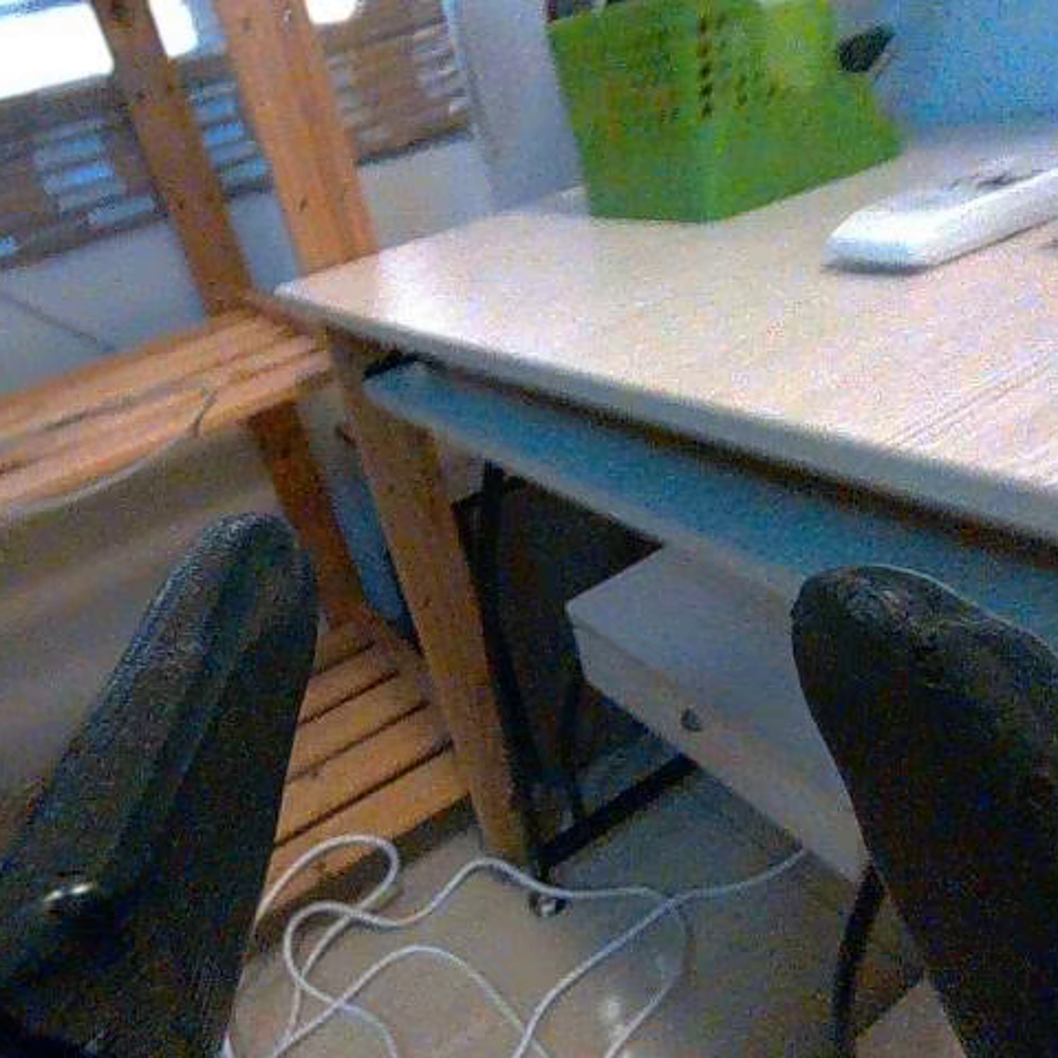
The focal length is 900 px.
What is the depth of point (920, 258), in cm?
34.0
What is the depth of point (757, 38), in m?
0.48
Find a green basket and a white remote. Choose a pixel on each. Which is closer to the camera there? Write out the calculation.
Green basket: at (717, 100), depth ≈ 48.8 cm
White remote: at (951, 212), depth ≈ 34.5 cm
Compare the depths: 34.5 < 48.8
Answer: white remote
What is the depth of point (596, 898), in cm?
92.6
